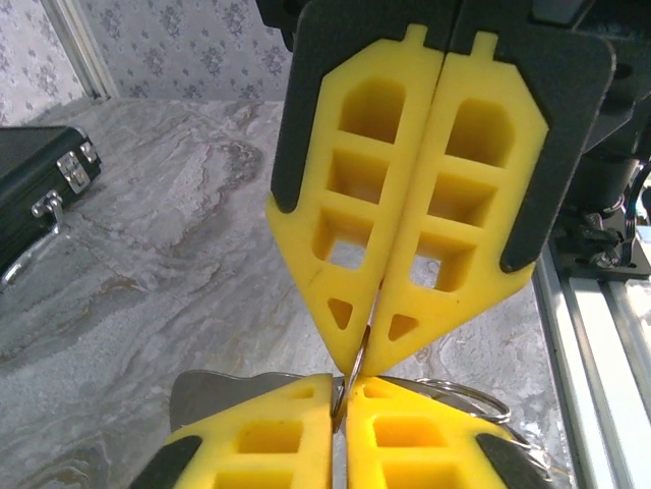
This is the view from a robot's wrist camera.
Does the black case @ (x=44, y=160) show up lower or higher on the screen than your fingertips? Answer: In the shot, the black case @ (x=44, y=160) appears higher than the fingertips.
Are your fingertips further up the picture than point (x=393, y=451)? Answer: Yes.
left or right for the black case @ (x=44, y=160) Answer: From what I can see, left.
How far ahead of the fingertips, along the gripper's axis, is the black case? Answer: The black case: 32.8 cm.
